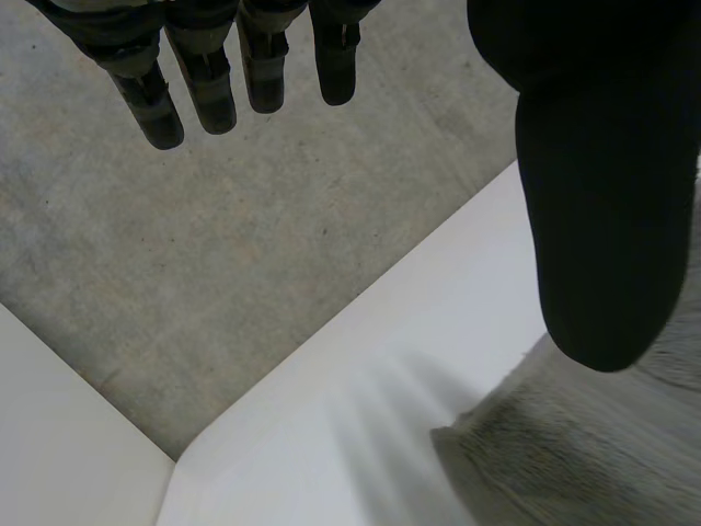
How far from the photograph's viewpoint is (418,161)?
60.8cm

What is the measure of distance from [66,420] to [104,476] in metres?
0.07

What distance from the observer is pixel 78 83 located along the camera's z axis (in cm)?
50.7

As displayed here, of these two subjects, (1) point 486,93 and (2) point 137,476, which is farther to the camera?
(1) point 486,93

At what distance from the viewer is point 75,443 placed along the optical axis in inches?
17.44

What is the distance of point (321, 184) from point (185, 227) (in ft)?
0.61

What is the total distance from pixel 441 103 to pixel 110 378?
58.3 cm

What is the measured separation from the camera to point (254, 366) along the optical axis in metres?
0.59

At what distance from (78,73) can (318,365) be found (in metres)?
0.45

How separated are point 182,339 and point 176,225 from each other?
15.1cm

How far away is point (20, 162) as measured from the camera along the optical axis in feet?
1.66

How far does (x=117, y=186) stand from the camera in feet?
1.74

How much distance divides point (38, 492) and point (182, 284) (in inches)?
10.39

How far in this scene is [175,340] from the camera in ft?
1.86

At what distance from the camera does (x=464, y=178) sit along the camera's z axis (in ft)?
2.05

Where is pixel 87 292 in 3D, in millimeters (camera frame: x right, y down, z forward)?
(-333, 32, 538)

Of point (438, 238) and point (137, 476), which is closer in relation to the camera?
point (137, 476)

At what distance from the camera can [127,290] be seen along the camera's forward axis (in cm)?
54.8

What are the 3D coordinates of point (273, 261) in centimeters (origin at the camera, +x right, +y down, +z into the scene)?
(-10.6, -0.7, 58.2)

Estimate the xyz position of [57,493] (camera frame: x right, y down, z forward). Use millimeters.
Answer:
(-262, 202, 380)
